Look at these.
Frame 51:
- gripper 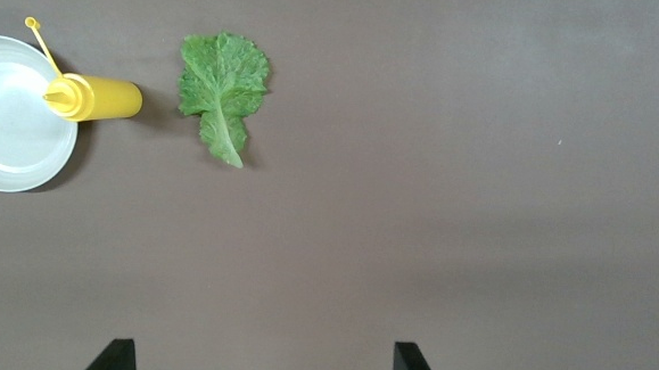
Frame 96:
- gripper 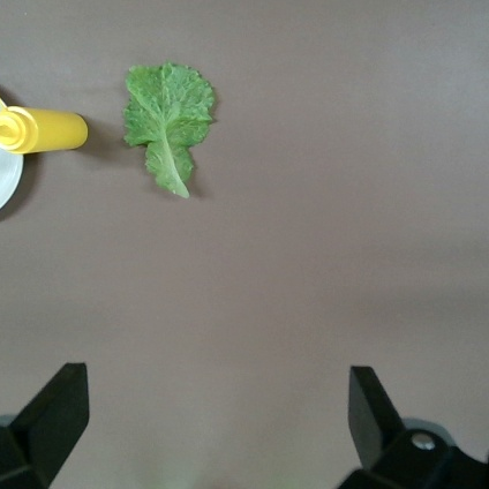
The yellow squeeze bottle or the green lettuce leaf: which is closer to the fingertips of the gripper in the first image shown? the yellow squeeze bottle
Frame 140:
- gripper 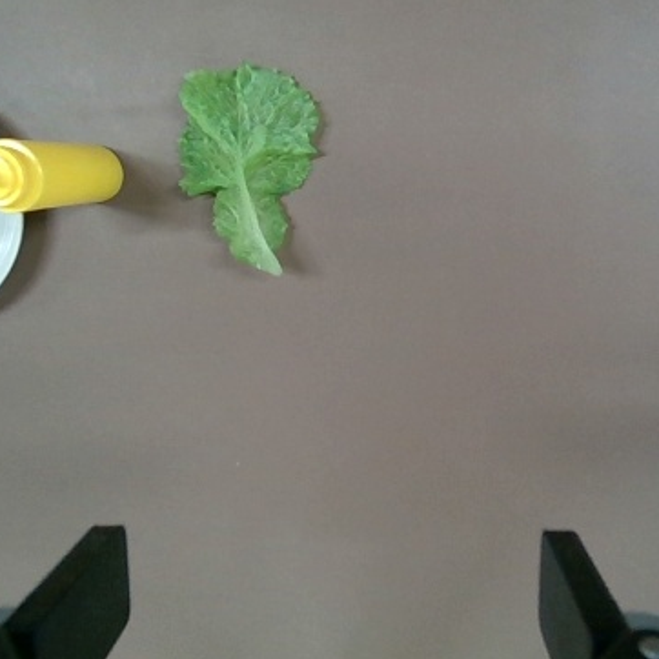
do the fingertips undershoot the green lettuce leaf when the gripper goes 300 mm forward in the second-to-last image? yes
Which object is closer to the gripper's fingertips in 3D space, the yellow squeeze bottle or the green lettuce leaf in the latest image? the yellow squeeze bottle
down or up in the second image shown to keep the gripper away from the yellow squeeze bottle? down
